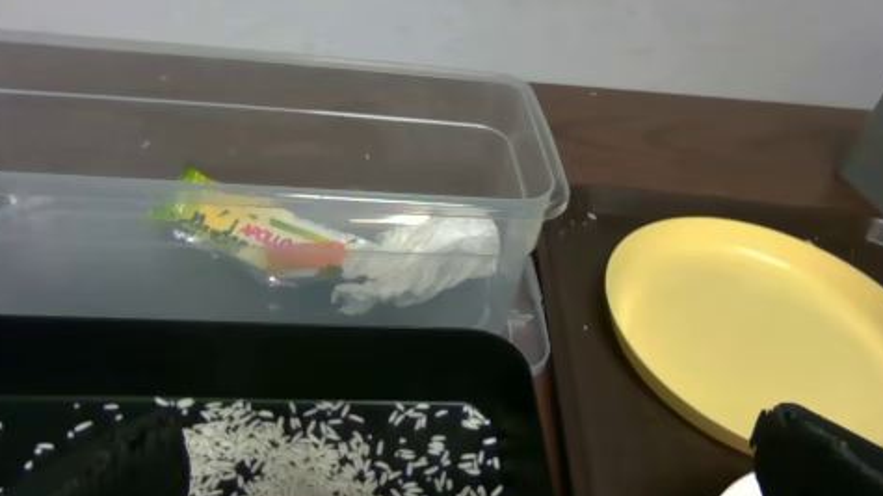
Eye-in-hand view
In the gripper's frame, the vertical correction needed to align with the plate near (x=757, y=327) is 13.5 centimeters down.
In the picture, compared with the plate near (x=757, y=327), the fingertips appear lower.
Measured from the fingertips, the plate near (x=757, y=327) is 30.9 centimeters away.
